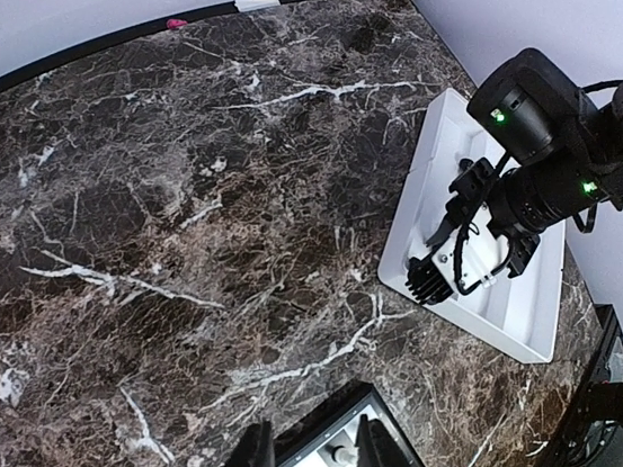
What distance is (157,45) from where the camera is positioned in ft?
1.13

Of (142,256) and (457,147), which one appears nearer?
(142,256)

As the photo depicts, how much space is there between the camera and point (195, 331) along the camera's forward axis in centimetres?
29.2

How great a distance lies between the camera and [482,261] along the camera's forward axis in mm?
284

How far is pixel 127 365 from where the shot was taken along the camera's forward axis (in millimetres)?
262

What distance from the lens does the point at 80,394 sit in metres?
0.24

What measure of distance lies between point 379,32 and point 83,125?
40.6cm

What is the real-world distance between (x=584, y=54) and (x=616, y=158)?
41.7cm

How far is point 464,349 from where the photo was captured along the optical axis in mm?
401

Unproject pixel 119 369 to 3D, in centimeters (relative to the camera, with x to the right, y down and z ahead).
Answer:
(-14.6, 10.4, 25.9)

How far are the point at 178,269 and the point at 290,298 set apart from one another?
0.324 ft

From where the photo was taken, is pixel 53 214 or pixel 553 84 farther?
pixel 53 214

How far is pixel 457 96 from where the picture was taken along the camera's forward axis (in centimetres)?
45.1

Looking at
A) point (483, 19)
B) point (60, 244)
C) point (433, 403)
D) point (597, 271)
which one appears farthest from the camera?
point (597, 271)

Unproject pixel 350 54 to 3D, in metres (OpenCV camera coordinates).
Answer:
(0.050, -0.226, 0.453)

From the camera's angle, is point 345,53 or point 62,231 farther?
point 345,53

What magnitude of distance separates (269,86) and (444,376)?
0.36m

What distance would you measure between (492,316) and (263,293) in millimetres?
268

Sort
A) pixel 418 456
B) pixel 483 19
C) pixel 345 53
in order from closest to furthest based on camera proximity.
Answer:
pixel 418 456, pixel 345 53, pixel 483 19

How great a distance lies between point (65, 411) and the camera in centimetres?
23.1

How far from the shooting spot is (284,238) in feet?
1.14

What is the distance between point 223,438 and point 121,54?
0.37 metres

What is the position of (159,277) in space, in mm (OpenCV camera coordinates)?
(-121, 35, 292)
